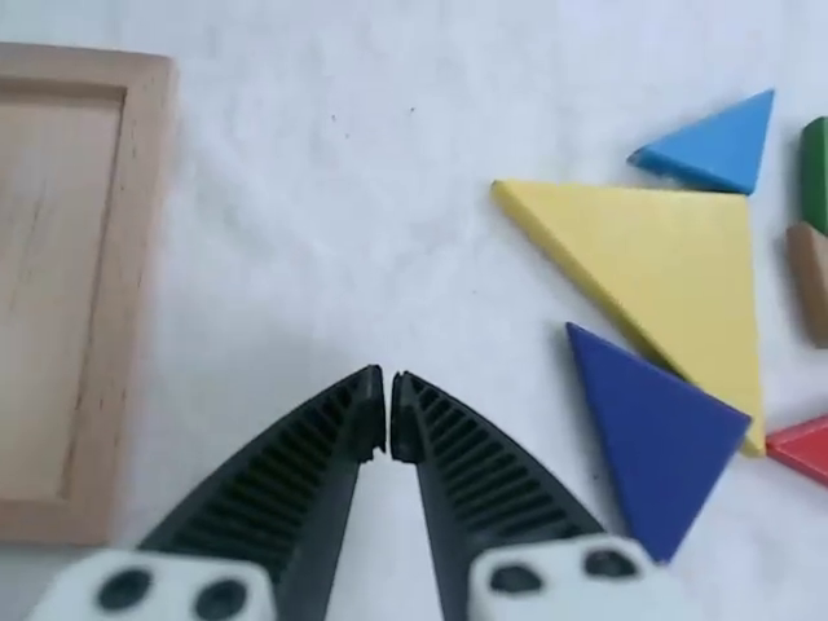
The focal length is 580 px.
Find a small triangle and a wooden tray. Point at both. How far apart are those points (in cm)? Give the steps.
Small triangle: pixel (714, 154), depth ≈ 15.7 cm
Wooden tray: pixel (84, 113), depth ≈ 15.5 cm
Offset across the image ≈ 16.8 cm
Depth offset = 15.7 - 15.5 = 0.2 cm
Straight-line distance = √(offset across the image² + depth offset²) = √(16.8² + 0.2²) = 16.8 cm
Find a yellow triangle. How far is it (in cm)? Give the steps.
Location: (660, 258)
Edge pixels: (619, 327), (746, 203)
Size in pixels = √((746 - 619)² + (327 - 203)²) = 177 px
Real size ≈ 4.7 cm
Depth = focal length × real size / size in pixels = 580 × 4.7 / 177 = 15.4 cm
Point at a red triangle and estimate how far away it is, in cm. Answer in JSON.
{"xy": [800, 445], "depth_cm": 14.8}
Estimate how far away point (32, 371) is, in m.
0.143
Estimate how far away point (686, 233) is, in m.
0.152
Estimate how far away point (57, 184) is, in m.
0.153
